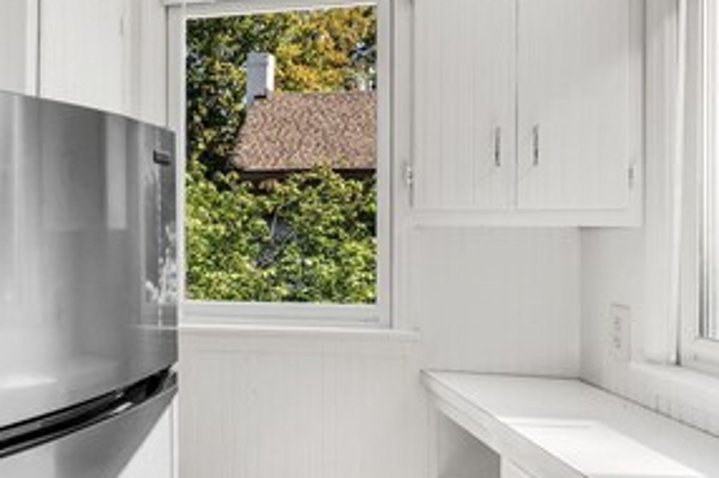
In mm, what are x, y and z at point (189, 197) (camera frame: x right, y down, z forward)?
(-539, -131, 2361)

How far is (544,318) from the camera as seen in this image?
6.86ft

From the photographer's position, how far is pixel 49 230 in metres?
1.15

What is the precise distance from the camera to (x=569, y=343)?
2.09 m

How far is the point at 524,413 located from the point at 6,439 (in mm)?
1070

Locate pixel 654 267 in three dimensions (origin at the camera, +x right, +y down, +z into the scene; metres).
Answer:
(0.70, 0.07, 1.76)

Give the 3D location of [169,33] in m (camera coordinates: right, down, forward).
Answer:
(-0.60, -0.65, 2.35)

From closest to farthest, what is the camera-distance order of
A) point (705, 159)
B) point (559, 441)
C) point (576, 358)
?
point (559, 441) < point (705, 159) < point (576, 358)

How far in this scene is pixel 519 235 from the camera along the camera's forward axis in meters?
2.09

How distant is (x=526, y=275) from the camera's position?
2092mm

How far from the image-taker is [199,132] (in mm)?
2353

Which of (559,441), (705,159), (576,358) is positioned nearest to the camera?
(559,441)

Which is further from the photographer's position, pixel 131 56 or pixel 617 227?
pixel 131 56

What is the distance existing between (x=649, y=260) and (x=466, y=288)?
1.72 feet

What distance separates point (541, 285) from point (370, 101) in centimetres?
74

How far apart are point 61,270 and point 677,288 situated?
1.35 m

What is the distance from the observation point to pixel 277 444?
222 centimetres

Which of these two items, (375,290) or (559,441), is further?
(375,290)

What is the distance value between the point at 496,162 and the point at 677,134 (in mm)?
422

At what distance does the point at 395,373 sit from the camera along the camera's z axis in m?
2.14

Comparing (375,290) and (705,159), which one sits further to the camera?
(375,290)

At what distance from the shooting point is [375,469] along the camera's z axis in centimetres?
215

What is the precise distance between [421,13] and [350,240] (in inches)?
27.5
